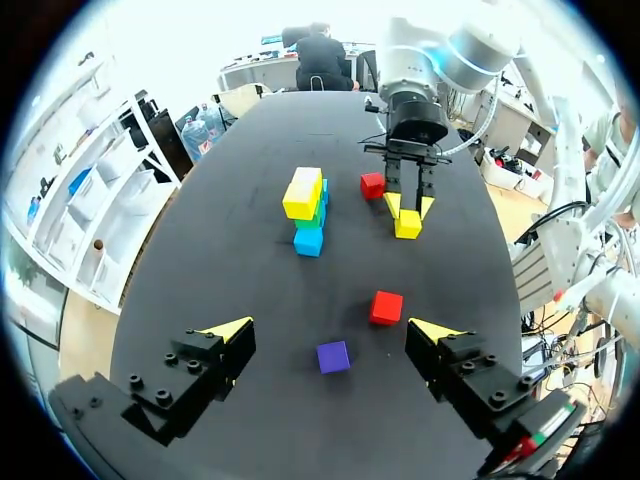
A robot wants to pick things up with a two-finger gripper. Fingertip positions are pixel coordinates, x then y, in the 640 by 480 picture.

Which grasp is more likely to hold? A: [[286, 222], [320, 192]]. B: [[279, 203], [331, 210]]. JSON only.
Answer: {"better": "B", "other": "finger_hits_object"}

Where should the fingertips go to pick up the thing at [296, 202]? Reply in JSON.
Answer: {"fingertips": [[288, 225], [326, 185]]}

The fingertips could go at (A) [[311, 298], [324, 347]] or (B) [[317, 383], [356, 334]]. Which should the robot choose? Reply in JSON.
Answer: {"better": "B", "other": "finger_hits_object"}

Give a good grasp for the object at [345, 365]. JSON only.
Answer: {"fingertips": [[310, 361], [356, 352]]}

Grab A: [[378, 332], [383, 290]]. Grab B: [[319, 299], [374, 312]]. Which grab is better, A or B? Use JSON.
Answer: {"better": "A", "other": "finger_hits_object"}

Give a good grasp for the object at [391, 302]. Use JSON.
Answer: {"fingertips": [[362, 307], [404, 315]]}

